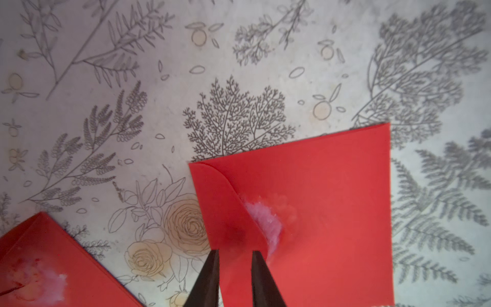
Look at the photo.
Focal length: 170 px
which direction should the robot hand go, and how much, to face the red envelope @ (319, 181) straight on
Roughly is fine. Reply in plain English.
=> About 5 centimeters to the right and 3 centimeters up.
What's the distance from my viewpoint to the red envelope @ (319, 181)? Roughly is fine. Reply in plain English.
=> Its depth is about 10 centimeters.
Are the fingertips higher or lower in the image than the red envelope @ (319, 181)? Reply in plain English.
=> The fingertips are lower in the image.
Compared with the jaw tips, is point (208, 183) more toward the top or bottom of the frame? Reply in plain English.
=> Point (208, 183) is nearer the top of the frame than the jaw tips.
